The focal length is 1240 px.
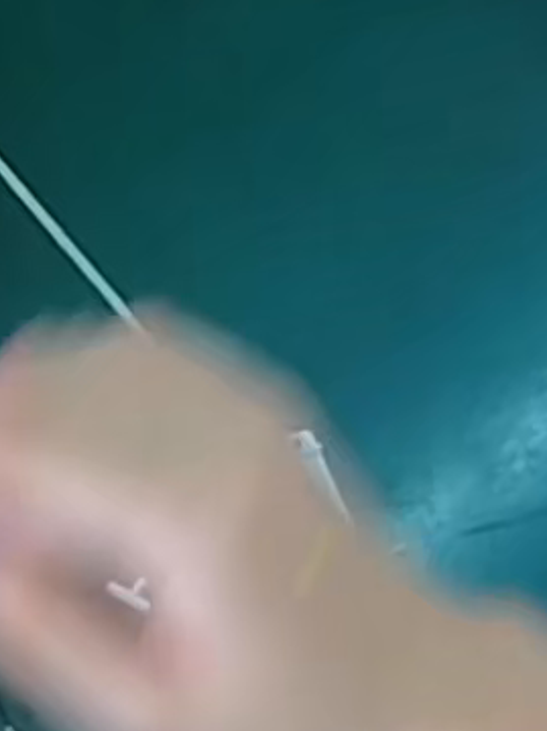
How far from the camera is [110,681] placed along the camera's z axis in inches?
8.87

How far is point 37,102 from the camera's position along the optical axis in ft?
1.314

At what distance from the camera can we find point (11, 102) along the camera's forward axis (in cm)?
39.9

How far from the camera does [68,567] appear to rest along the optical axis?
0.218 meters

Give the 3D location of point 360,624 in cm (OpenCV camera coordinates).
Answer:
(1.7, 4.9, 23.5)

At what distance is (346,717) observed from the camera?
23.4 centimetres

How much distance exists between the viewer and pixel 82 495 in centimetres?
21.4

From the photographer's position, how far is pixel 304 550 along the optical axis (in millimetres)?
227

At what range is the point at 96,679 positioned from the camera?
0.226 meters

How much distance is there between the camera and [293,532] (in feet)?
0.739
